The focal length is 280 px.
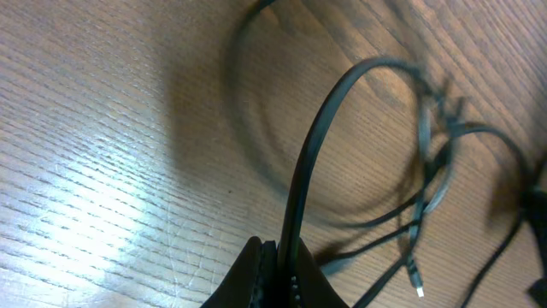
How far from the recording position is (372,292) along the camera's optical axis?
22.0 cm

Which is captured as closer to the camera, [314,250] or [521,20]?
[314,250]

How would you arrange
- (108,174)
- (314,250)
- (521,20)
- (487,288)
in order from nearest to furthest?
(108,174) < (314,250) < (521,20) < (487,288)

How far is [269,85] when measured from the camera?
0.529ft

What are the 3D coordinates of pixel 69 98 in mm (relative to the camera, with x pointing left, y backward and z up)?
(99, -132, 27)

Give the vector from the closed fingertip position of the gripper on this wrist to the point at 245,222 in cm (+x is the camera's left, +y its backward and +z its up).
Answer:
(1.8, -7.8, -0.8)

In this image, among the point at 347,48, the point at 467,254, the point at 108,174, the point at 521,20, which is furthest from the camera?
the point at 467,254

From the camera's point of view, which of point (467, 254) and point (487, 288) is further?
point (487, 288)

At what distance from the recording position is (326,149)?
0.596ft

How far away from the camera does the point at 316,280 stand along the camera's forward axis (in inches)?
2.54

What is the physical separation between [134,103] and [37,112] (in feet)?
0.138

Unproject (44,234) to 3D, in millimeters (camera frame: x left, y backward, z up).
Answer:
(118, -140, -41)

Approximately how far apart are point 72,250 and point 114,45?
0.108 metres

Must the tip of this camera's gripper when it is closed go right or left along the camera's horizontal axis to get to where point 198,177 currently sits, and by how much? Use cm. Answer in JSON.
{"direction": "left", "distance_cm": 4.3}

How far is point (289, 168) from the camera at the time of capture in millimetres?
176

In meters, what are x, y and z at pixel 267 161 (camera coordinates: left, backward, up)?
(0.005, -0.170, -0.004)

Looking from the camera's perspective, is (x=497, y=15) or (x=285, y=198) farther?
(x=497, y=15)

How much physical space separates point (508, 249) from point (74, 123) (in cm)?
36.8

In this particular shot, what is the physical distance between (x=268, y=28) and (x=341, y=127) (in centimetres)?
7.6

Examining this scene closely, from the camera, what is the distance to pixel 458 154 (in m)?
0.221

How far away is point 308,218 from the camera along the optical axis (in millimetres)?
188

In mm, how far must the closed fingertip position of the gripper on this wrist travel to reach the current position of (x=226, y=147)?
80

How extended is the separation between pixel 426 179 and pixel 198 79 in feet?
0.599

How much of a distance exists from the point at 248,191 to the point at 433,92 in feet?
0.496

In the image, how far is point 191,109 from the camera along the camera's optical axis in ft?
0.493

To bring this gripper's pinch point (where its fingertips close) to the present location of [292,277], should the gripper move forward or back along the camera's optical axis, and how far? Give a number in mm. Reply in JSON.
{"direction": "back", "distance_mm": 25}

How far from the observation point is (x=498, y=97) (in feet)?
0.733
